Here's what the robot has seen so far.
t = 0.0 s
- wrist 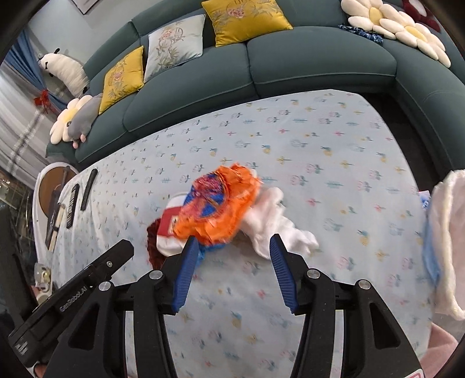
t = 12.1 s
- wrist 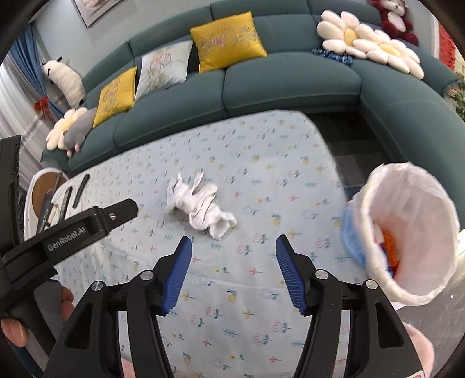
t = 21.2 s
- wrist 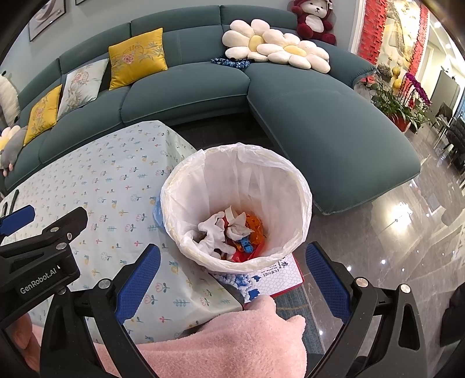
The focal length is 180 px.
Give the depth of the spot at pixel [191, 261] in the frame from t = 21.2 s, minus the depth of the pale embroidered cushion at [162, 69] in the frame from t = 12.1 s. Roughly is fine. -56 cm.
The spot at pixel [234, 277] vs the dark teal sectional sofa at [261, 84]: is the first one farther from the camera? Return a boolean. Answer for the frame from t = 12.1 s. False
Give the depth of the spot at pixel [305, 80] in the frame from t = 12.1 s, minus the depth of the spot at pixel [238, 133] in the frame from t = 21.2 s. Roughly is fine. -48 cm.
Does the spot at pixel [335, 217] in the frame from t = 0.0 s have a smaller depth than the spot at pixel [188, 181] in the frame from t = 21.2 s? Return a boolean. True
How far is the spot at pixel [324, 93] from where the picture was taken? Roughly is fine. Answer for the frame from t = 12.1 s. Roughly 65 cm.
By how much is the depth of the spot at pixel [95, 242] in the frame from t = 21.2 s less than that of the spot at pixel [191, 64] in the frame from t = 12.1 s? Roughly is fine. 68 cm.
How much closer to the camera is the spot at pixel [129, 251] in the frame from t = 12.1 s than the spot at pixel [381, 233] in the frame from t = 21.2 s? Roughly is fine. 42 cm.
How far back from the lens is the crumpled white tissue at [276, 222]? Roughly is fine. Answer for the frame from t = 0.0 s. Roughly 20 cm.
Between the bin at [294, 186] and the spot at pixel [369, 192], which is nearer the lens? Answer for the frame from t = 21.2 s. The bin at [294, 186].
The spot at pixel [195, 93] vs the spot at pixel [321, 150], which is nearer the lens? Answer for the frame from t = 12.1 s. The spot at pixel [321, 150].
